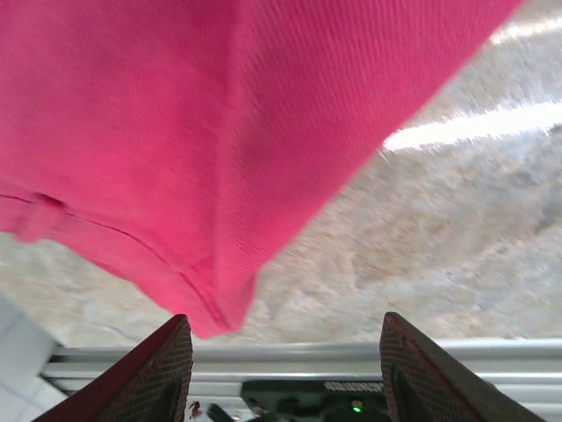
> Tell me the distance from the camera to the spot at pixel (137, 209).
16.4 centimeters.
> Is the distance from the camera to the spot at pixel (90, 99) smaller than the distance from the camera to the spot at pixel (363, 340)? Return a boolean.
True
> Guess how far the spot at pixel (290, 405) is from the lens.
30.6 centimeters.
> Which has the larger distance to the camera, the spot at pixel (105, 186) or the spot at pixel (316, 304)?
The spot at pixel (316, 304).
